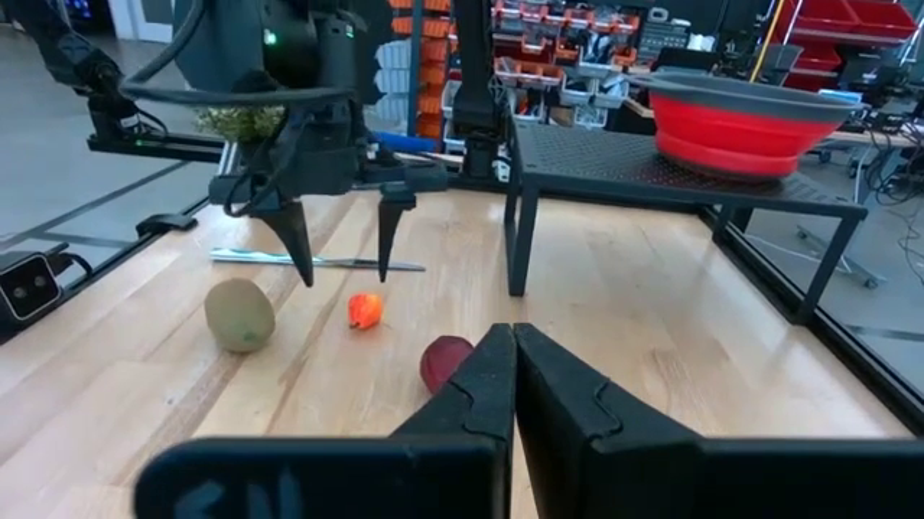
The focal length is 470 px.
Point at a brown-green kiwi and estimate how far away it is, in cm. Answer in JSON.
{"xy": [238, 307], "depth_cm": 36.2}
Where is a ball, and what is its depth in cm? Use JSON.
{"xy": [448, 352], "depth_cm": 34.3}
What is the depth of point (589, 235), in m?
0.651
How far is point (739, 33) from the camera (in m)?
3.821
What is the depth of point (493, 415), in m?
0.063
